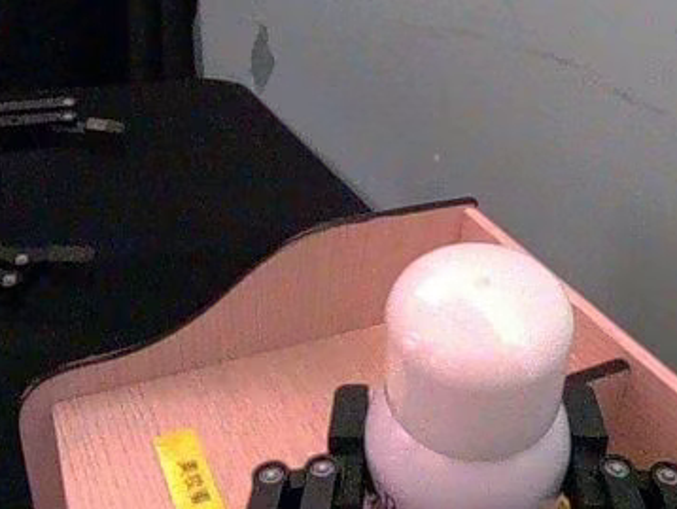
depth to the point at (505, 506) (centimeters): 13
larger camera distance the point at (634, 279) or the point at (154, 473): point at (634, 279)
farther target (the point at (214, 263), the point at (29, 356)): point at (214, 263)
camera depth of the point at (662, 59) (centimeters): 32
